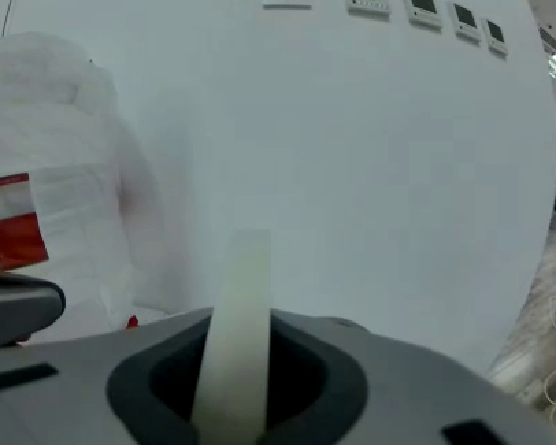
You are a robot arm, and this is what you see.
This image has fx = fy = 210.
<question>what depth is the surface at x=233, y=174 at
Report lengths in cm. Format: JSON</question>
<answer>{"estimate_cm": 33.0}</answer>
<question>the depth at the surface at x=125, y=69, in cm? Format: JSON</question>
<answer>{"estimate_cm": 25.1}</answer>
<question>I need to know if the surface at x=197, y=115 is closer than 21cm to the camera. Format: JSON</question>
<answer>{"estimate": false}</answer>
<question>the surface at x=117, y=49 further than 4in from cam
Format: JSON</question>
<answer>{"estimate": true}</answer>
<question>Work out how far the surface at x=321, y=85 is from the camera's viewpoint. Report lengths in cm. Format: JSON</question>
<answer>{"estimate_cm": 30.1}</answer>
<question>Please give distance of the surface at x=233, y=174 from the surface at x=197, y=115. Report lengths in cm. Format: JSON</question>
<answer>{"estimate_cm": 11.7}</answer>
